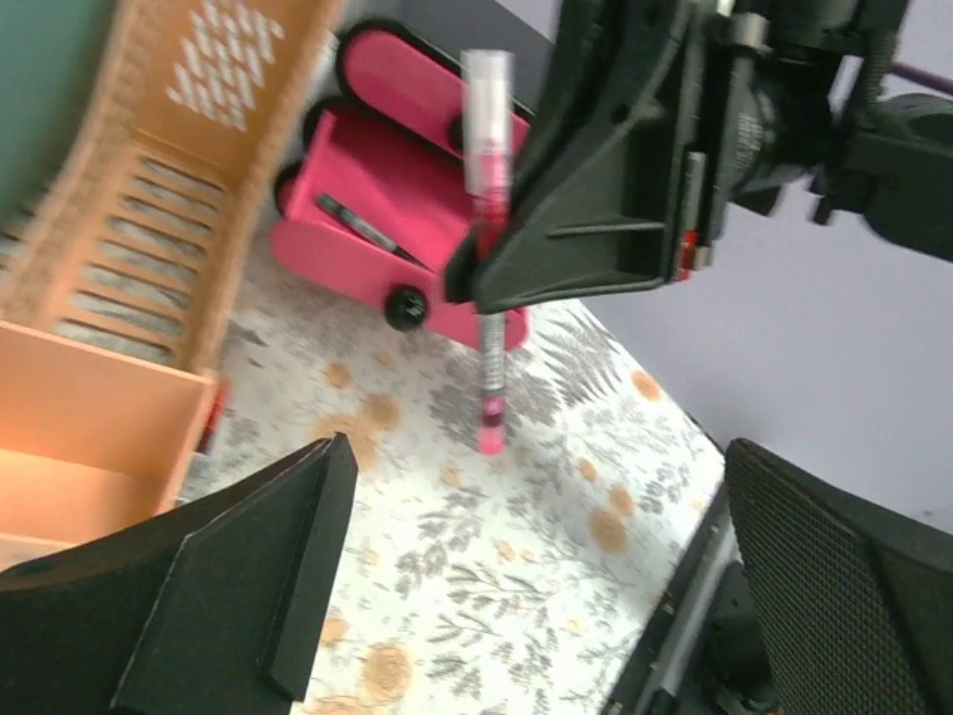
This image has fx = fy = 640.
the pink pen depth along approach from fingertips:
107 mm
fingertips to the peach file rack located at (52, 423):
254 mm
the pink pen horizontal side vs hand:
left
